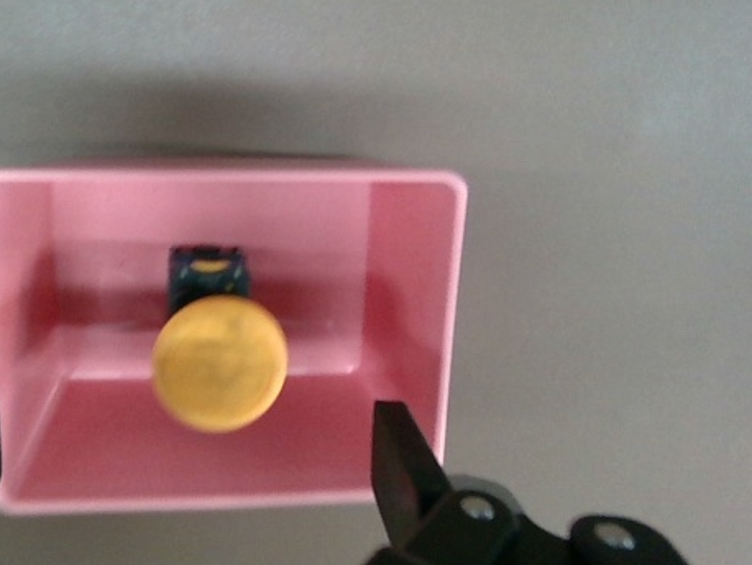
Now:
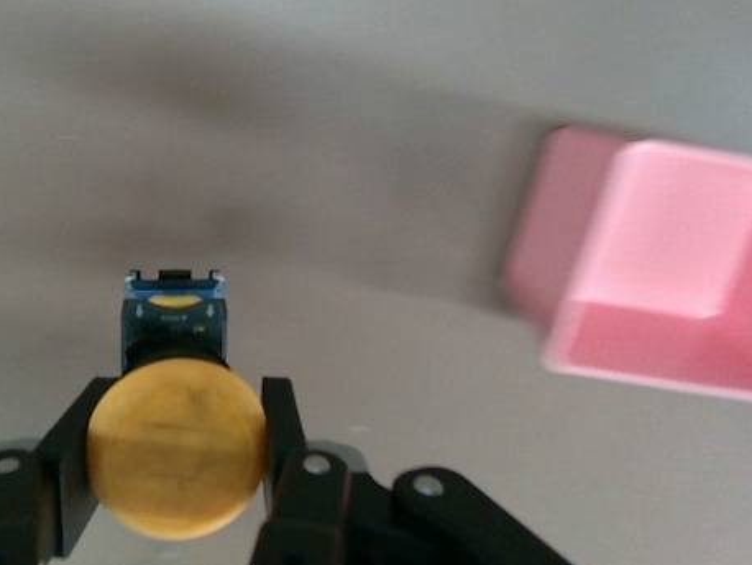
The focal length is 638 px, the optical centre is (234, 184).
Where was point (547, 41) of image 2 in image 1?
[0, 64]
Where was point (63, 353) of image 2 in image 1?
out of view
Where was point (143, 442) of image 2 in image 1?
moved
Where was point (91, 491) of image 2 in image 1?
on the gripper
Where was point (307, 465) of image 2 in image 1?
on the gripper
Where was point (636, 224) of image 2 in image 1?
hidden
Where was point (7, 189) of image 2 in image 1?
out of view
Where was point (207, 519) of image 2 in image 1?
moved
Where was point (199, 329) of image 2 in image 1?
moved
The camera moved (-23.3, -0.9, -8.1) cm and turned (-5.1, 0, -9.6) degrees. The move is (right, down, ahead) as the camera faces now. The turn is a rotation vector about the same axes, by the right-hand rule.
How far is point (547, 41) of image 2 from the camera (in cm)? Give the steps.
Match in image 1: (0, 64)
Lens distortion: small
Without the rotation = (0, 64) rotated by (5.1, 0, 9.6) degrees = (23, -34)
Disparity in x = 23 - 547 = -524 px
Pixels from centre = 23 - 234 = -211 px
Depth = (focal length · move right - pixels from centre · move ahead) / disparity = (638 · (-23.3) - (-211) · (-8.1)) / (-524) = (-14865.4 - 1709.1) / (-524) = -16574.5 / (-524) = 31.6 cm
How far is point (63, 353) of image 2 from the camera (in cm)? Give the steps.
Match in image 1: out of view, so can't triangulate
Estimated depth ≈ 35.2 cm
